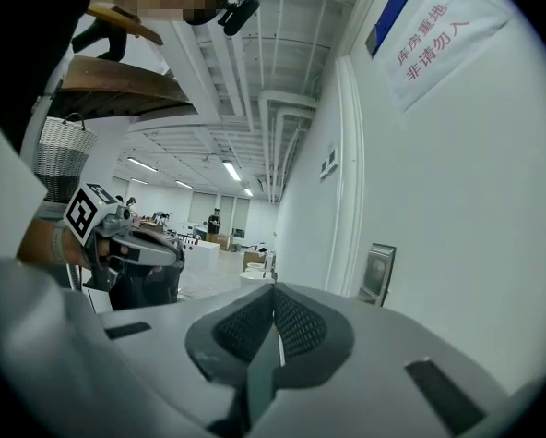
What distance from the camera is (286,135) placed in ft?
5.440

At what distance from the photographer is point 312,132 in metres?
1.107

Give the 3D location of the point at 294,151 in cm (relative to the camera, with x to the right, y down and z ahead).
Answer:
(31.7, -100.7, 192.8)

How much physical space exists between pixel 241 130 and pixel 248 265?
2.710 metres

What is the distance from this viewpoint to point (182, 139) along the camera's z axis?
213.0 cm

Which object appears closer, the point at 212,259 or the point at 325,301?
the point at 325,301

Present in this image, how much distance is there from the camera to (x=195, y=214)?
12.951 ft

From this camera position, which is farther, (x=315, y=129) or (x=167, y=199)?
(x=167, y=199)

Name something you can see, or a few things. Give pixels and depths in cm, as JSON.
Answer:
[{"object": "lock plate", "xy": [377, 272], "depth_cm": 24.0}]

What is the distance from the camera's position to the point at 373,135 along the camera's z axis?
0.303 m

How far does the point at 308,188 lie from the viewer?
1019 mm

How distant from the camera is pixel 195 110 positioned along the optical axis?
135.9 centimetres

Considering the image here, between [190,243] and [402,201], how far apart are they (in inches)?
163.26

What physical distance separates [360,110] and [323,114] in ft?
1.843

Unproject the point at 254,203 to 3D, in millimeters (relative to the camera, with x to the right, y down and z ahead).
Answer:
(-512, -412, 3726)

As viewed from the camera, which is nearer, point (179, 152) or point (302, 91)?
point (302, 91)

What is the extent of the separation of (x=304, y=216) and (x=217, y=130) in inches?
65.62

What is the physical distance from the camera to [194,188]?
12.754ft
